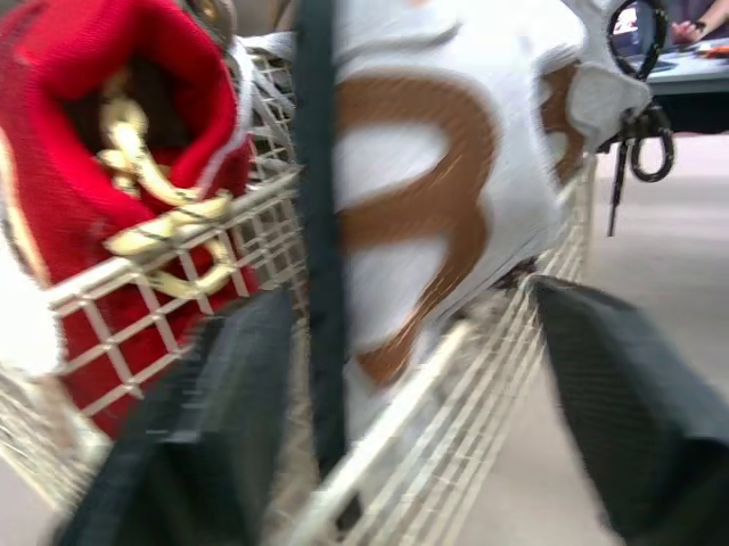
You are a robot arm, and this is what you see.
- camera depth of pixel (517, 514): 16 cm.
- pixel (337, 386) camera distance: 11 cm.
- depth excess of pixel (106, 50) over pixel (193, 371): 4 cm.
- 3D distance between pixel (106, 50) and pixel (46, 40): 1 cm.
